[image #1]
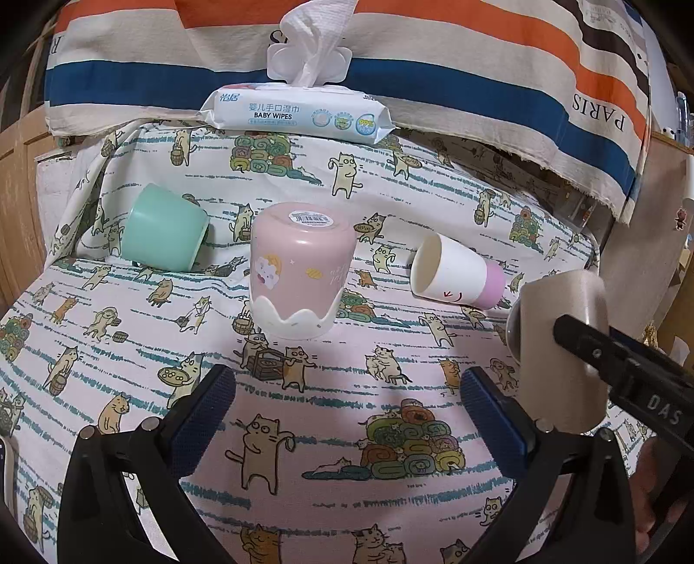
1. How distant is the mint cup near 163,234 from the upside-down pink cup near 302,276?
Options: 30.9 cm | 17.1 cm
17.1 cm
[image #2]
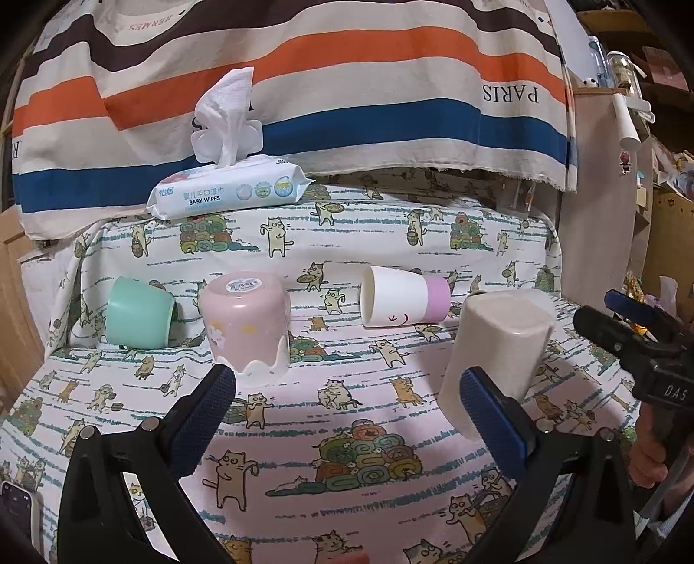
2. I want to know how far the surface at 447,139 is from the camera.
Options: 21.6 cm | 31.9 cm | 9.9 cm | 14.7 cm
31.9 cm
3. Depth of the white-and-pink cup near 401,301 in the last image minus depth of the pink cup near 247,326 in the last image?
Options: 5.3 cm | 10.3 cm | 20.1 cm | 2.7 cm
10.3 cm
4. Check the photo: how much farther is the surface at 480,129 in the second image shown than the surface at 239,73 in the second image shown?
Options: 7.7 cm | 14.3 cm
14.3 cm
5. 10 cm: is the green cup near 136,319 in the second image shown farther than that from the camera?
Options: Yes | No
Yes
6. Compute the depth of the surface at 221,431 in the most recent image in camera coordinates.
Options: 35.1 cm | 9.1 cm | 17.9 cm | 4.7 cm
17.9 cm
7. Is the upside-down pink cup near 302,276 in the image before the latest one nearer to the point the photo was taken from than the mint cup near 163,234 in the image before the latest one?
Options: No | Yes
Yes
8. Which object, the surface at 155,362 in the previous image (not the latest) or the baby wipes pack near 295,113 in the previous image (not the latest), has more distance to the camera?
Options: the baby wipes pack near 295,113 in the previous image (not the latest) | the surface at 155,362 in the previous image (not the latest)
the baby wipes pack near 295,113 in the previous image (not the latest)
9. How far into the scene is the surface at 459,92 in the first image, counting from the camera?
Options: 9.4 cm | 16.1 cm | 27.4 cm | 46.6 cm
27.4 cm
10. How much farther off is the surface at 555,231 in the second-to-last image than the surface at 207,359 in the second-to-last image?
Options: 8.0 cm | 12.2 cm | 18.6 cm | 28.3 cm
18.6 cm
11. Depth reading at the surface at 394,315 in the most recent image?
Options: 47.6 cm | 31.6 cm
31.6 cm
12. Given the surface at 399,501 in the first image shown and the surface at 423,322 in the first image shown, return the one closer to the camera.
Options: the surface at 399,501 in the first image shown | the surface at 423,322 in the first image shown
the surface at 399,501 in the first image shown
